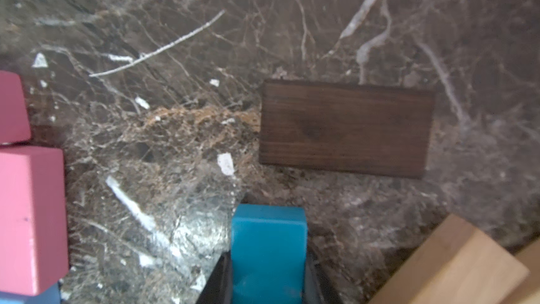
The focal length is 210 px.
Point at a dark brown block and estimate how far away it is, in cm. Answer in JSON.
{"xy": [328, 125], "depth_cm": 7.6}
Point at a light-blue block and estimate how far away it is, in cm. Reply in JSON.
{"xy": [267, 228], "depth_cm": 8.0}
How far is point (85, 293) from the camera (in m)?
0.111
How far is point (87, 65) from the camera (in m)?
0.095
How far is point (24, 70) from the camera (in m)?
0.098
